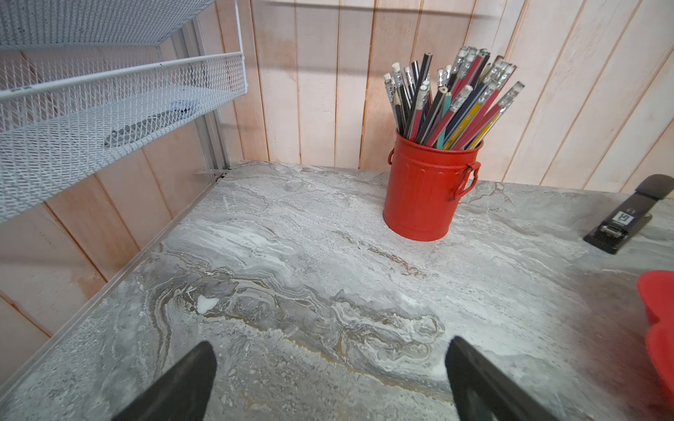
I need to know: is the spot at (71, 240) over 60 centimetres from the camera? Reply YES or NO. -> NO
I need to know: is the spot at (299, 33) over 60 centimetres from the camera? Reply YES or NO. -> NO
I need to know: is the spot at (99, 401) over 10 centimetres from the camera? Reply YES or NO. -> YES
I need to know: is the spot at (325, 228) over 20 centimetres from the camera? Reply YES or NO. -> YES
